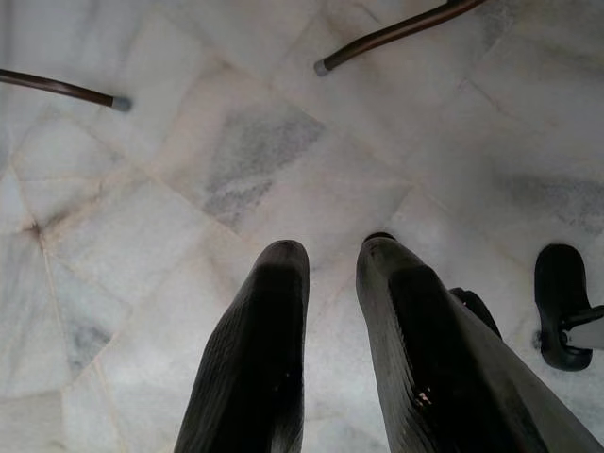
What is the depth value of the spot at (x=3, y=344)? around 779 mm
What is the depth value of the pale marble floor seen at (x=190, y=170)? around 723 mm
What is the depth value of the spot at (x=22, y=364)? around 772 mm
What is the depth value of the spot at (x=557, y=166)? around 636 mm
